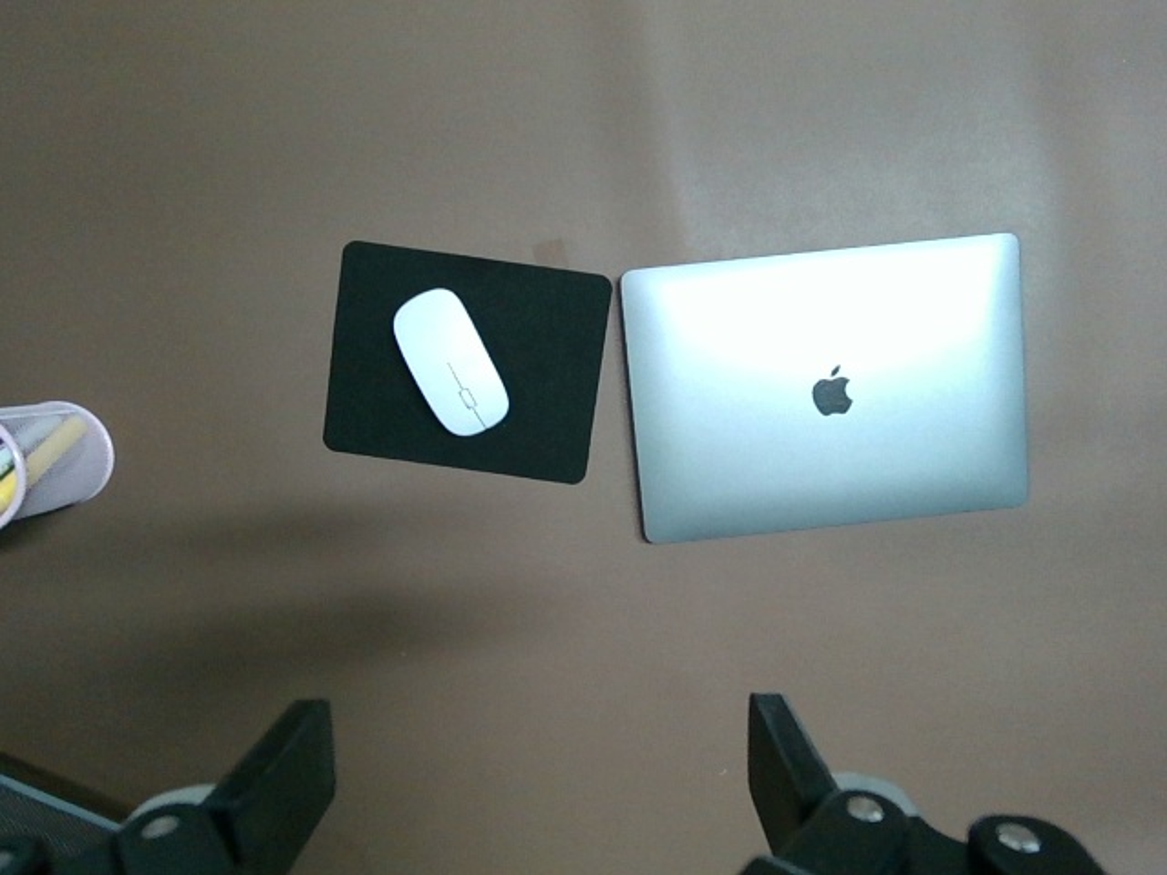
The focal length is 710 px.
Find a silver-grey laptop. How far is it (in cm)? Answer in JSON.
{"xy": [836, 387], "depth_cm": 54.0}
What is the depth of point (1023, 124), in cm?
52.5
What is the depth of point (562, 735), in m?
0.576
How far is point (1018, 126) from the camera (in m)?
0.525
